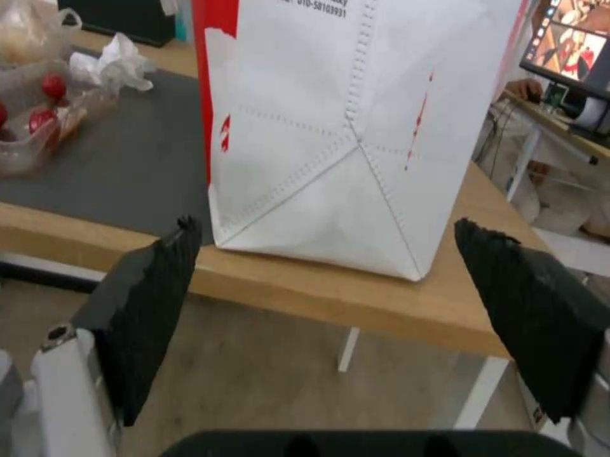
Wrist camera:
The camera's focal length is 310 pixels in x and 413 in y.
Please report the distance between the lens and the point at (432,153).
1. 24.0 cm 2. 37.2 cm

1

How far is the point at (38,149) from where the picture was taken?
1. 28.8 cm 2. 15.8 cm 3. 52.5 cm

1

Looking at this photo, what's the depth of the point at (185,50)?
1. 74.3 cm 2. 118.5 cm

1

camera to the point at (207,381) distance pls
1. 96.0 cm 2. 201.6 cm 3. 423.3 cm 4. 889.1 cm

1

Could you tell me how far apart the point at (456,298) and the point at (201,329) really are?
1. 65.1 cm 2. 43.6 cm 3. 97.2 cm

3

Tell me the distance from the camera to the point at (140,257).
1. 3.5 cm 2. 5.6 cm 3. 9.1 cm 4. 2.1 cm

3

